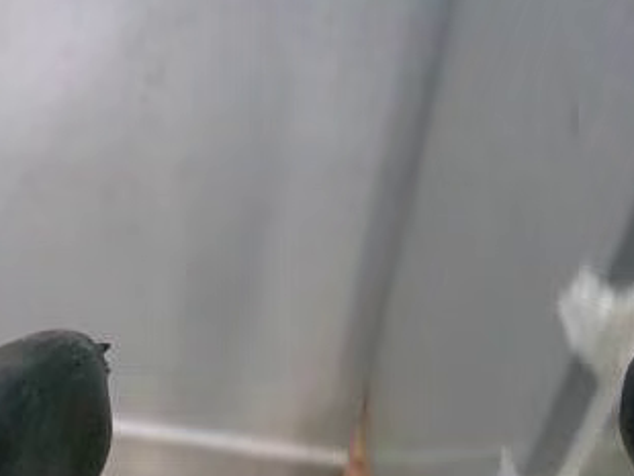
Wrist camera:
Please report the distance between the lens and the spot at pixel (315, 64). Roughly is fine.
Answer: 79 cm from the camera.
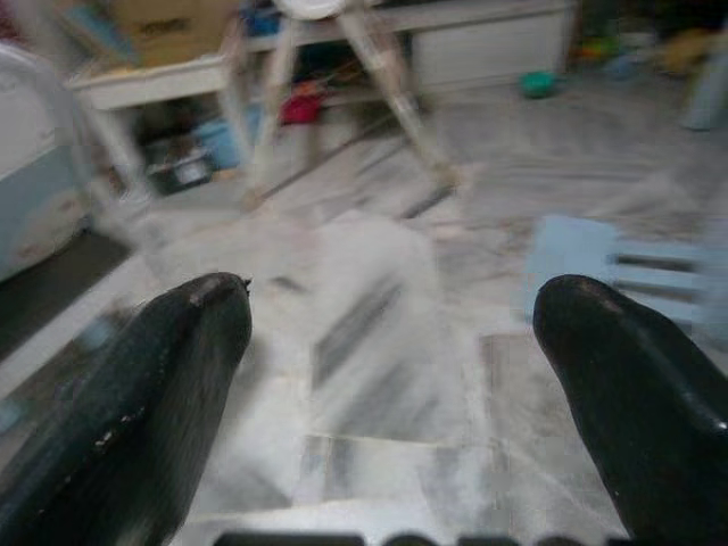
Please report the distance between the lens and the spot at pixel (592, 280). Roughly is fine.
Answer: 9 cm from the camera.
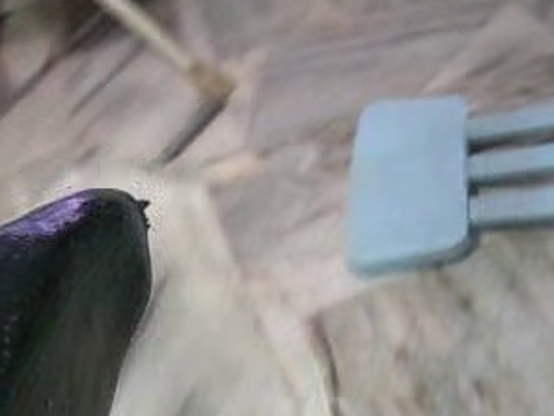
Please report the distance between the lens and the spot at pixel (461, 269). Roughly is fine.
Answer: 103 cm from the camera.
